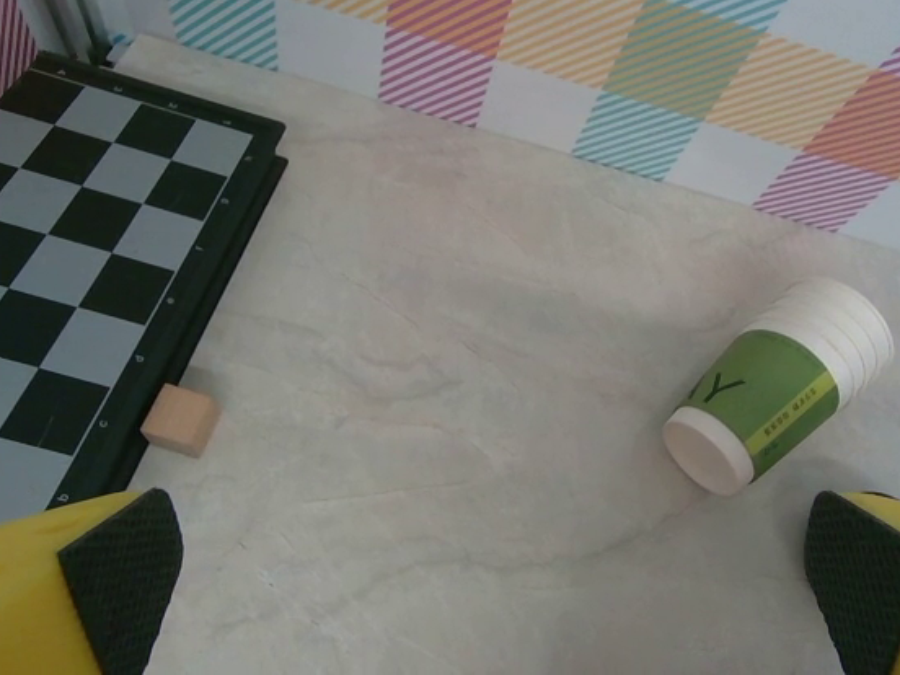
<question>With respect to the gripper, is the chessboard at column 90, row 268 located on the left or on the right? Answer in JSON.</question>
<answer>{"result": "left"}</answer>
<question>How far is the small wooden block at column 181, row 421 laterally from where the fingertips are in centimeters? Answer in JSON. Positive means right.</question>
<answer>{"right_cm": -17.4}</answer>
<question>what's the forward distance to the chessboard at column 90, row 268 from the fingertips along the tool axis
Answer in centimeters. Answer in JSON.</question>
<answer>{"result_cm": 28.1}</answer>
